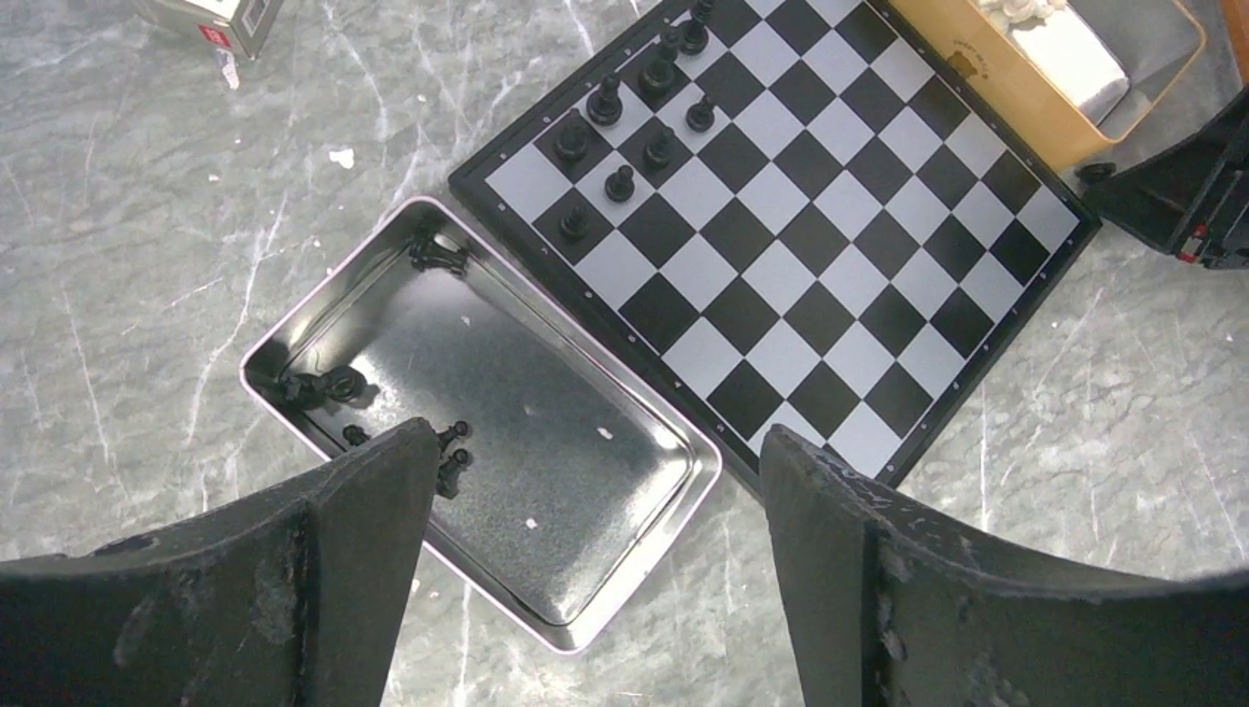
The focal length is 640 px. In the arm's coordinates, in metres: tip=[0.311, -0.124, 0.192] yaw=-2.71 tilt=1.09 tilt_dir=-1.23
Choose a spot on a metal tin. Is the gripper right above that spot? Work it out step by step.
Metal tin: at (591, 475)
Spot straight below the gripper: (546, 459)
Gap right in the image ~ 0.023 m
Gap up in the image ~ -0.007 m
Image right, in the arm's axes = (cos(yaw), sin(yaw)) = (cos(-2.71), sin(-2.71)) = (-0.908, -0.418)
Image up, in the arm's axes = (-sin(yaw), cos(yaw)) = (0.418, -0.908)
Move = gap right * image right + gap up * image up = 0.023 * (-0.908, -0.418) + (-0.007) * (0.418, -0.908) = (-0.024, -0.003) m
New position = tip + move = (0.311, -0.124) + (-0.024, -0.003) = (0.287, -0.127) m
Distance to move = sqrt((-0.024)**2 + (-0.003)**2) = 0.024 m
Lined up (within 0.02 m)? 0.024 >= 0.02, so no
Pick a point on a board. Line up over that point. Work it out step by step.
Board: at (818, 271)
Spot straight below the gripper: (546, 459)
Gap right in the image ~ 0.145 m
Gap up in the image ~ 0.106 m
Image right, in the arm's axes = (cos(yaw), sin(yaw)) = (cos(-2.71), sin(-2.71)) = (-0.908, -0.418)
Image up, in the arm's axes = (-sin(yaw), cos(yaw)) = (0.418, -0.908)
Move = gap right * image right + gap up * image up = 0.145 * (-0.908, -0.418) + 0.106 * (0.418, -0.908) = (-0.087, -0.157) m
New position = tip + move = (0.311, -0.124) + (-0.087, -0.157) = (0.224, -0.281) m
Distance to move = sqrt((-0.087)**2 + (-0.157)**2) = 0.179 m
Already lined up (within 0.02 m)? 0.179 >= 0.02, so no
